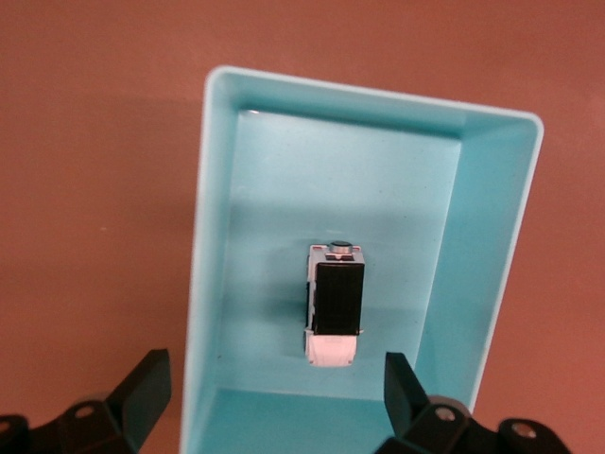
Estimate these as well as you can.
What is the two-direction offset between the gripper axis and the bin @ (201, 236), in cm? left 6, up 4
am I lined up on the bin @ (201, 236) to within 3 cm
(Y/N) N
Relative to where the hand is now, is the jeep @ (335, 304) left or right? right
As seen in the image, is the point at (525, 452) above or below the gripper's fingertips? below
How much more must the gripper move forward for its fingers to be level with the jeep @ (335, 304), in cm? 15
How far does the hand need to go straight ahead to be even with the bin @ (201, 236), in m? 0.11
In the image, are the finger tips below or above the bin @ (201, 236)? below
